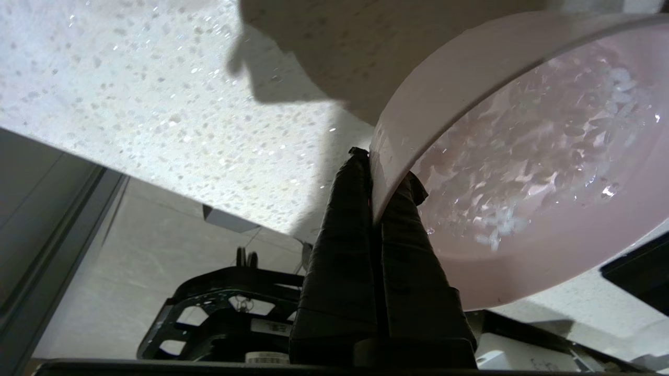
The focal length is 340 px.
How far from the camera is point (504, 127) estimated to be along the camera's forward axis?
0.139 metres

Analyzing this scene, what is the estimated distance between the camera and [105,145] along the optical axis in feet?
0.572

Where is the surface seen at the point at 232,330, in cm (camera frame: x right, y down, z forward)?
(-6.9, 9.3, 22.6)

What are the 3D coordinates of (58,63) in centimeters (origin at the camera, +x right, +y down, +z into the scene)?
(-11.9, -5.5, 14.5)

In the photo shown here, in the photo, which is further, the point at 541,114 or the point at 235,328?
the point at 235,328

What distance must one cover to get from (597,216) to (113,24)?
0.744 ft

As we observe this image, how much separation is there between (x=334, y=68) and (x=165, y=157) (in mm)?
103

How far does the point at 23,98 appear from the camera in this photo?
15.3 centimetres

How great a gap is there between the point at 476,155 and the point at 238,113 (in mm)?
115

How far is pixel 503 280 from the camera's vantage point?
171 millimetres

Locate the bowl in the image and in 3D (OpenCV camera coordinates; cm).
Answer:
[523, 156], at (8.3, -1.5, 14.8)

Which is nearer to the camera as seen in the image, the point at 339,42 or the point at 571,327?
the point at 339,42

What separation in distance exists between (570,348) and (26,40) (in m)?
0.584

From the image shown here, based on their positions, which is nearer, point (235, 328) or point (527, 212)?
point (527, 212)

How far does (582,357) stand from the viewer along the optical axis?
0.443 metres

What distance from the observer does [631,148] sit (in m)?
0.134

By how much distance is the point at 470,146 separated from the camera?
0.144 meters

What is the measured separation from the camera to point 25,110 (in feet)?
0.516
